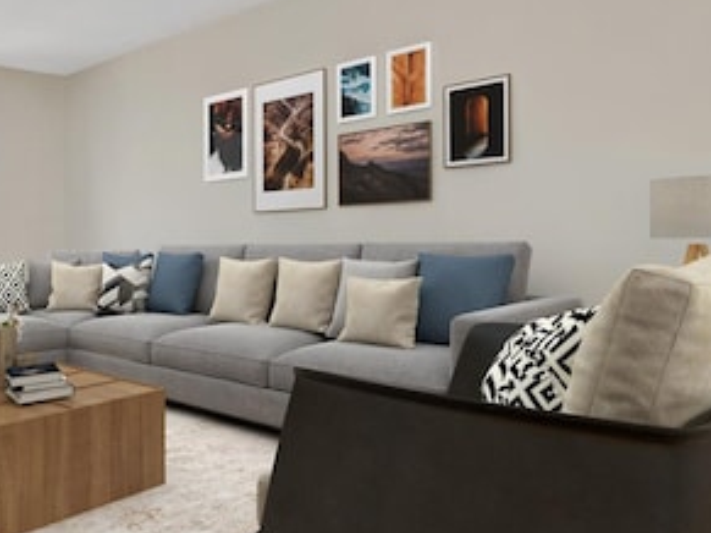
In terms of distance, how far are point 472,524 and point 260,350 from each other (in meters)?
2.10

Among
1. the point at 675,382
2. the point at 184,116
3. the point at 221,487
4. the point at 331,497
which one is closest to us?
the point at 675,382

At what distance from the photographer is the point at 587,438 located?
1.21 metres

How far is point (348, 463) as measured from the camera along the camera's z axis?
1.47m

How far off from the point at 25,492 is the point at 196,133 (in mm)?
3348

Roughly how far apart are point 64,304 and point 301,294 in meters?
1.92

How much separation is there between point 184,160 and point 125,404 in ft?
9.82

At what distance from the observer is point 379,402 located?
1436 mm

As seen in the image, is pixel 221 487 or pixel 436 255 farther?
pixel 436 255

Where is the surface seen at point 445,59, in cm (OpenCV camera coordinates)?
(45, -112, 376)

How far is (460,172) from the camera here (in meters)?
3.76

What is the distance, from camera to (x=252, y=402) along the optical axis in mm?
3282

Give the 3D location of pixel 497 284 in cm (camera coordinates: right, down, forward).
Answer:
(60, 7, 324)

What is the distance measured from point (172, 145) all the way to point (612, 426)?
4.53 m

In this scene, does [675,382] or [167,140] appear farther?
[167,140]

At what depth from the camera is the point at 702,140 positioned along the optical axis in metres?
3.11

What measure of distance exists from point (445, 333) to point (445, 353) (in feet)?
0.71

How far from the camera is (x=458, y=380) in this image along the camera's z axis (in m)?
2.20

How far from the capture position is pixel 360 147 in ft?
13.4

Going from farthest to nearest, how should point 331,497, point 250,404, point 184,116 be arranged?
point 184,116 → point 250,404 → point 331,497

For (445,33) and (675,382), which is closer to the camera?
(675,382)

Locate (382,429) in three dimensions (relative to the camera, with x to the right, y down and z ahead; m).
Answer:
(0.04, 0.32, 1.43)

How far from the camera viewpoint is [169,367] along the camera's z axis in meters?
3.65
